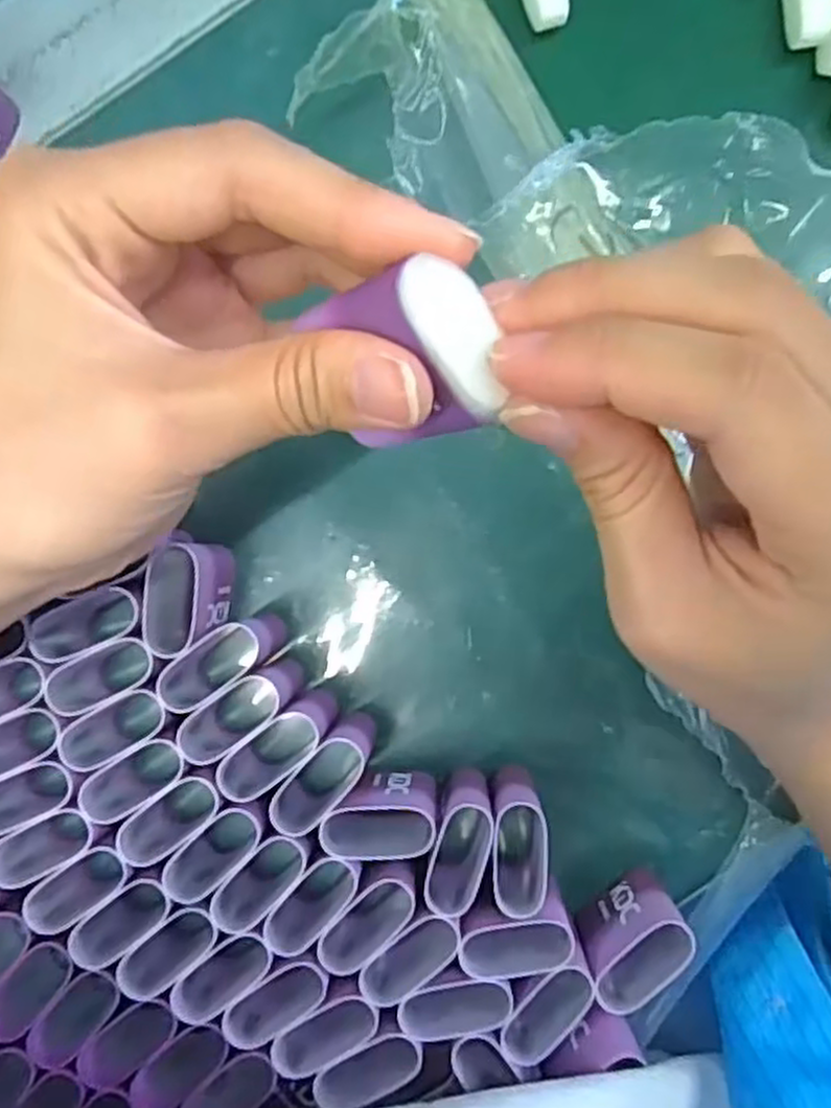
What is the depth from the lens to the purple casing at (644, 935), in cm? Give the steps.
Opposite edges: (598, 1004), (690, 928)
Real size across the line of sight ≈ 3.9 cm
Apparent size = √((690 - 598)² + (1004 - 928)²) = 119 px
Focal length ≈ 800 px
Distance = focal length · real size / apparent size = 800 · 3.9 / 119 = 26.2 cm
